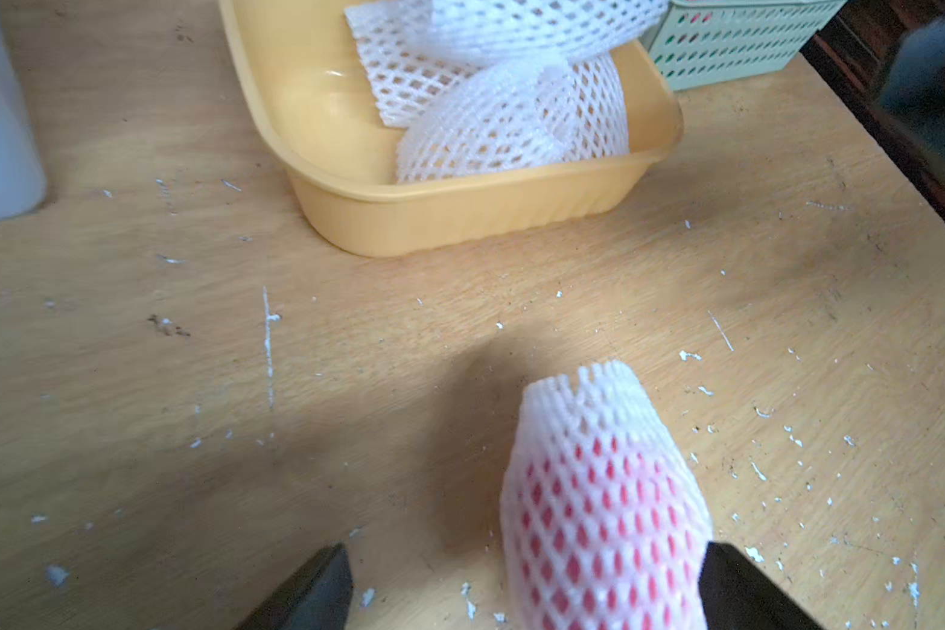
axial distance tip to the yellow tray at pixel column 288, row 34: 0.213 m
Vertical end effector aim correction toward the green basket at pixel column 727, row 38 (wrist cam): up
the yellow tray height off gripper centerline, wrist view: up by 0.127 m
tool tip to the green basket along axis: 0.363 m
the green basket lateral displacement relative to the gripper: right by 0.182 m
left/right shift for the yellow tray: left by 0.129 m
